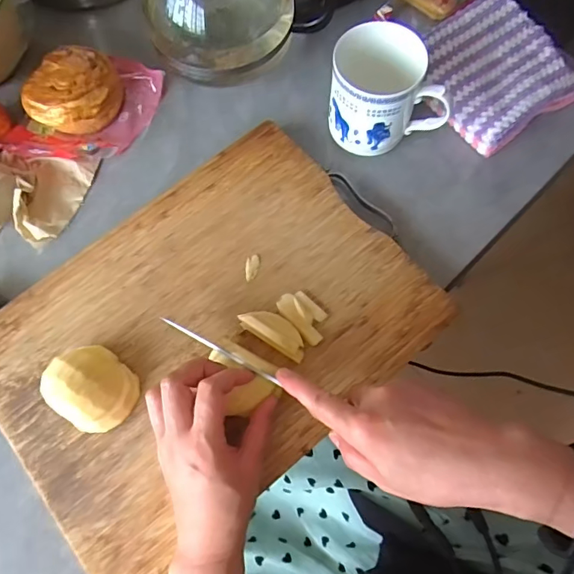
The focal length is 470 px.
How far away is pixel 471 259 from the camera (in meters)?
0.45

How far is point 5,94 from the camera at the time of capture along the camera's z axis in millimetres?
521

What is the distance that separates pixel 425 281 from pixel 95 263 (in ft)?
1.02

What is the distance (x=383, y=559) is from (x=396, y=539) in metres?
0.02

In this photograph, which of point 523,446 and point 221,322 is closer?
point 523,446

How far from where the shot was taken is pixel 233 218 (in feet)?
1.49

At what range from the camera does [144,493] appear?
38.0 centimetres

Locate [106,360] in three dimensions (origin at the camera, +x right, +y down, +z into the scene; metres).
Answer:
(-0.153, 0.062, 0.397)

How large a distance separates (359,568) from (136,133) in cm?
50.1

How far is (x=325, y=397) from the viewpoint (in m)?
0.33

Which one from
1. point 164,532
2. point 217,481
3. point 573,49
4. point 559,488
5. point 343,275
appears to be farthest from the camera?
point 573,49

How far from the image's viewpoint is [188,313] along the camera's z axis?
42.8 centimetres

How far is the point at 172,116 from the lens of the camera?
514mm

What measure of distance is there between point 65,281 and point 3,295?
7.5 cm

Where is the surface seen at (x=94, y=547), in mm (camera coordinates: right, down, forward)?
(-152, 206, 370)

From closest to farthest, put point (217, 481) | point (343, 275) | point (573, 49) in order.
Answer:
1. point (217, 481)
2. point (343, 275)
3. point (573, 49)

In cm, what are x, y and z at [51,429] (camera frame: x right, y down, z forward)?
(-20.3, 12.2, 40.2)

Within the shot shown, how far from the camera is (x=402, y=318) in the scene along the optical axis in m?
0.42

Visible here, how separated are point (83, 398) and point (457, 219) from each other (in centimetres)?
38.2

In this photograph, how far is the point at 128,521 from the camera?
0.38 meters

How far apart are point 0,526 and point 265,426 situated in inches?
9.68

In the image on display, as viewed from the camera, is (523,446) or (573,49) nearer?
(523,446)

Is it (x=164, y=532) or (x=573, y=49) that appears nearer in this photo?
(x=164, y=532)
